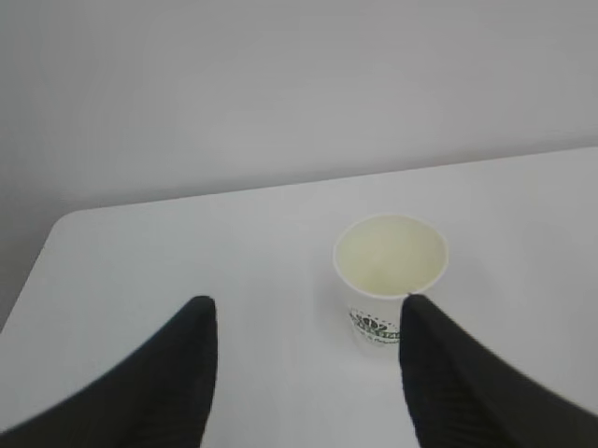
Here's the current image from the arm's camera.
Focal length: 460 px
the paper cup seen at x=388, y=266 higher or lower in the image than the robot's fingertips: Higher
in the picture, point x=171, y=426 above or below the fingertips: Below
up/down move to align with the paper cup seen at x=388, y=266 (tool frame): Down: 5.2in
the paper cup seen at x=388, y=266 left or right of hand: Right
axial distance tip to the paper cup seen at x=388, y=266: 11.2in
